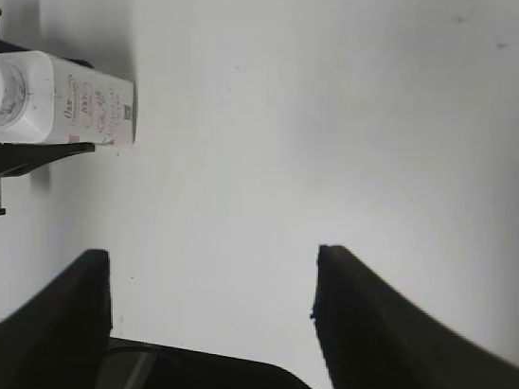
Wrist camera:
Q: Under 42 centimetres from my fingertips to the bottle @ (69,102)? Reply YES or NO.
A: YES
